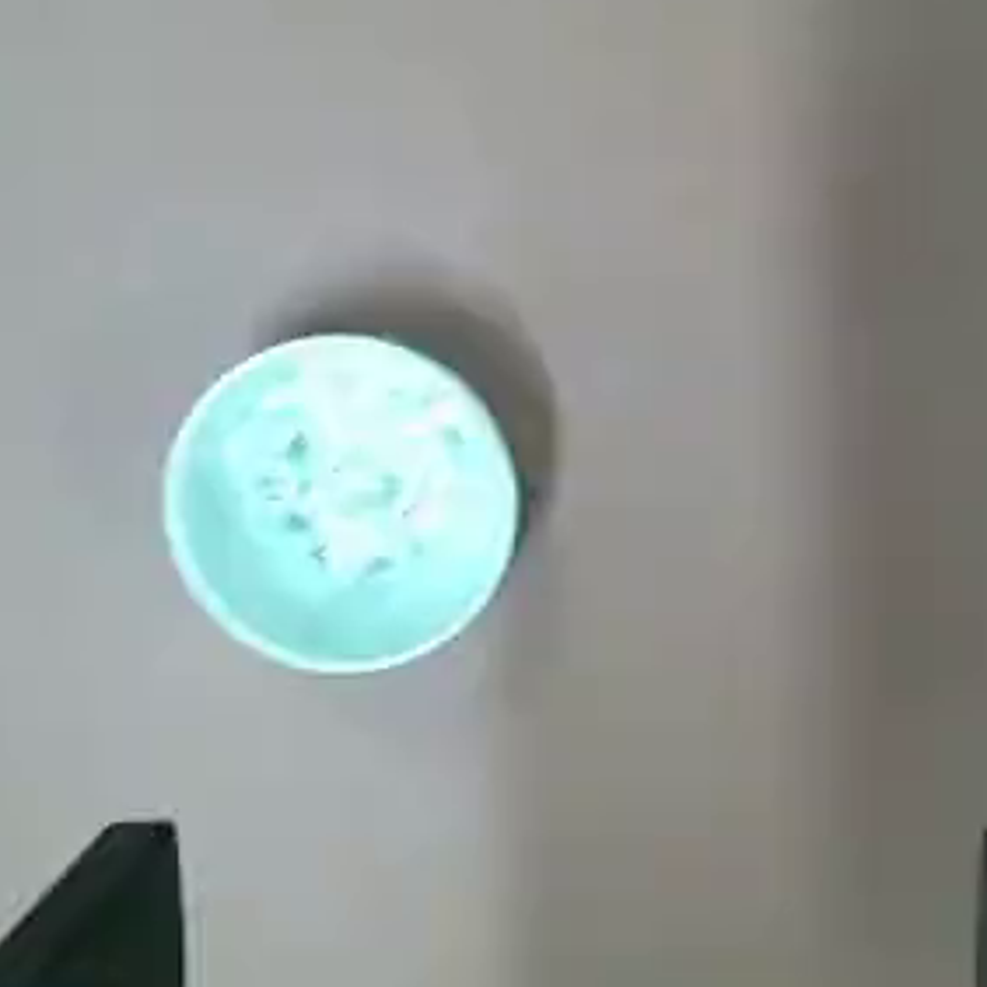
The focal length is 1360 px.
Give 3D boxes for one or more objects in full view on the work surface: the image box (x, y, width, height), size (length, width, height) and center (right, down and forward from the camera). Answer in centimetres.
- mint green cup: [164, 332, 358, 344], [13.5, 13.3, 3.8], [-6.0, 0.3, 57.5] cm

